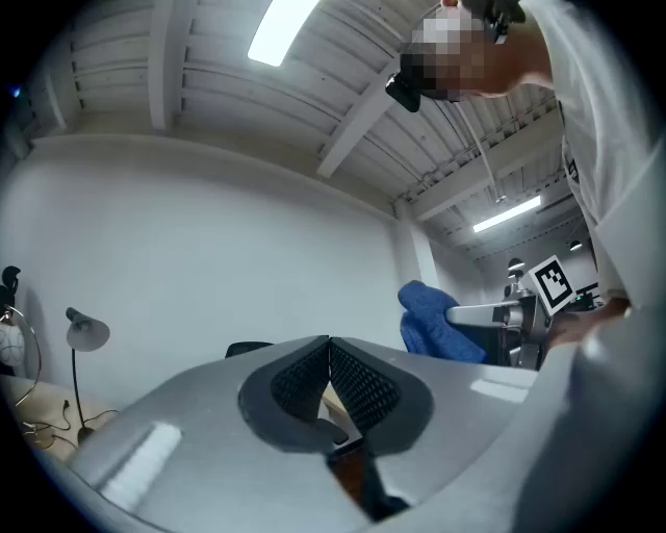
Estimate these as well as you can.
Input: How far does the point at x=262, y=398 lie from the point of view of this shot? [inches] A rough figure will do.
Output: 2 inches
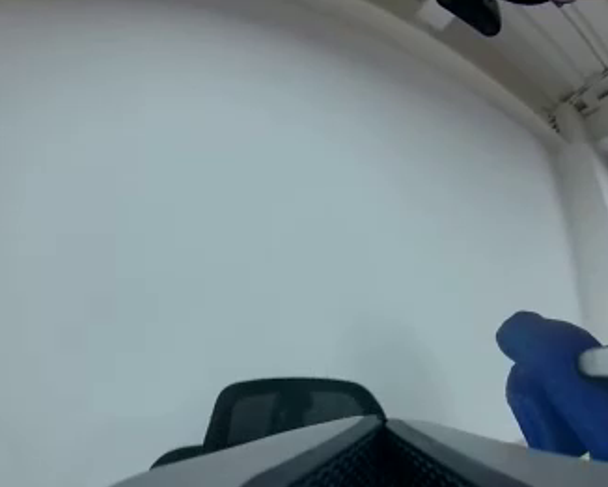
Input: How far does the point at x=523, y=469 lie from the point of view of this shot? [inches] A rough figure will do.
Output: 2 inches
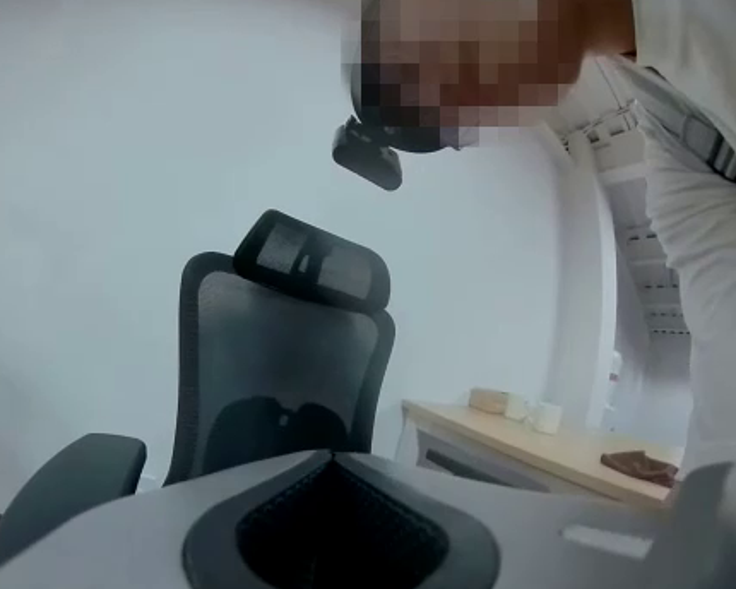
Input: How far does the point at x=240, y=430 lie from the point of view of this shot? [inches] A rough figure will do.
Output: 17 inches
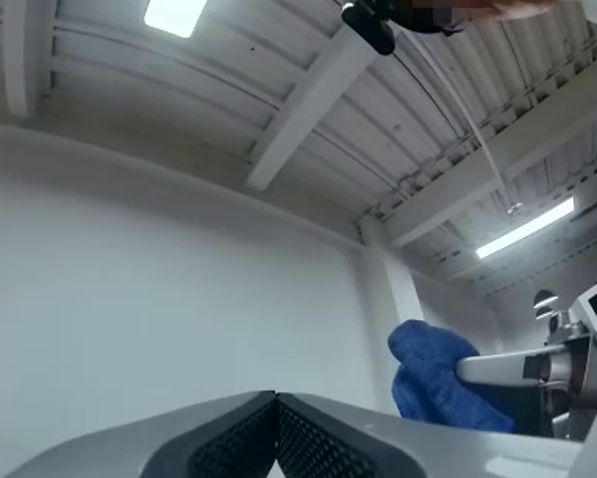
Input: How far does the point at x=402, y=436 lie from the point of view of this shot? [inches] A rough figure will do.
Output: 2 inches
